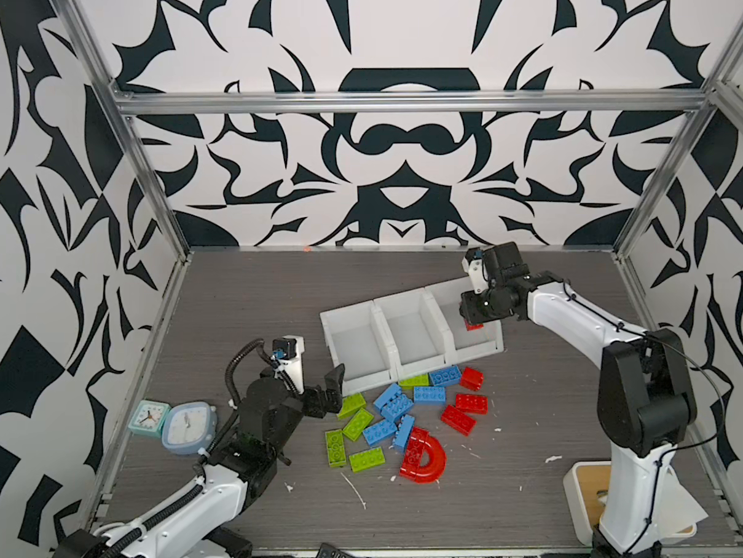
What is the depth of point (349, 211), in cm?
120.0
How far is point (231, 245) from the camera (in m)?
1.262
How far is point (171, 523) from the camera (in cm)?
49.7
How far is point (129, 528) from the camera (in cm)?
46.4
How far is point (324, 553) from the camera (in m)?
0.768
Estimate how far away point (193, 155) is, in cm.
107.1
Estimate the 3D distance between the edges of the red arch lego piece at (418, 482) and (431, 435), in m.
0.090
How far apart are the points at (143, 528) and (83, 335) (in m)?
0.559
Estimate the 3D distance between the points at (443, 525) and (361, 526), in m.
0.143
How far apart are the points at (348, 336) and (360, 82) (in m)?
0.534
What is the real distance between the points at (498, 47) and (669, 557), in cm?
96.2
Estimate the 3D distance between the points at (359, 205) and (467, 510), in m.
0.731
